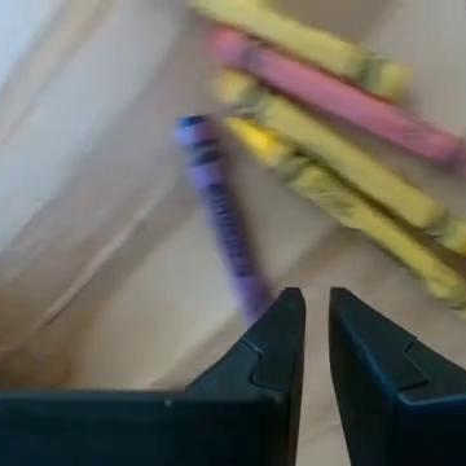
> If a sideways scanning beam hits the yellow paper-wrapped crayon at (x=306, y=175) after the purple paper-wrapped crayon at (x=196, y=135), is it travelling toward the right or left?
right
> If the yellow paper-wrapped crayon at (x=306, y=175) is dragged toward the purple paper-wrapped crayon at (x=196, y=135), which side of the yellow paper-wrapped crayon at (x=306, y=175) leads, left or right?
left
